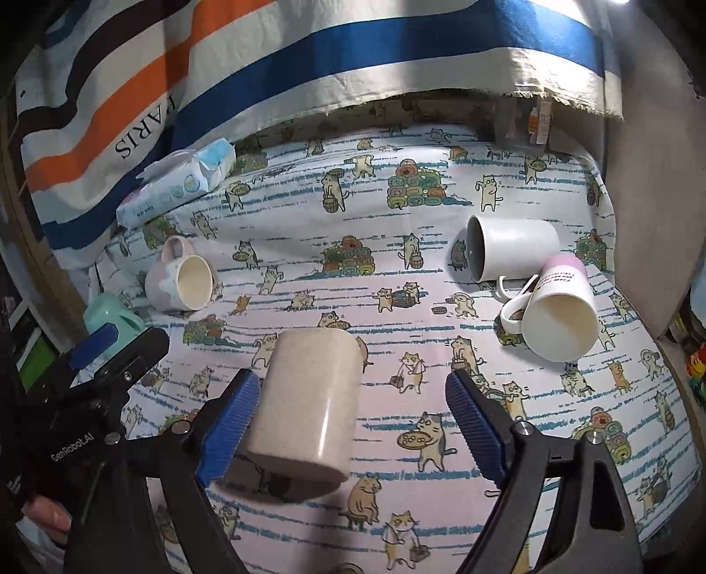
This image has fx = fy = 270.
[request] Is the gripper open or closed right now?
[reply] The gripper is open, with its two jaws spread apart.
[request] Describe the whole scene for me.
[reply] Several cups and mugs are lying on a pale cloth printed with cartoon cats and blue lines, with a beige one near the middle. A soft white and blue packet lies at the back left, and a cloth with orange, blue and dark stripes hangs across the top. Black gripper parts with blue pads reach in from the bottom and left.
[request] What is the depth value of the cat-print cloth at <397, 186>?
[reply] 0.304 m
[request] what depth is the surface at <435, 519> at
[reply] 0.134 m
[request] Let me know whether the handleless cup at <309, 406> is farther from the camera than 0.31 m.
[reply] No
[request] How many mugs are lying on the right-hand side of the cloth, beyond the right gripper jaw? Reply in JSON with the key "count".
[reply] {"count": 2}
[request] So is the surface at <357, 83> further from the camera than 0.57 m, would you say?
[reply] No
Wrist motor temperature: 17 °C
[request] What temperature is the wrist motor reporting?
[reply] The wrist motor is reporting 17 °C.
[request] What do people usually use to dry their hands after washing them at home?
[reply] A hand towel
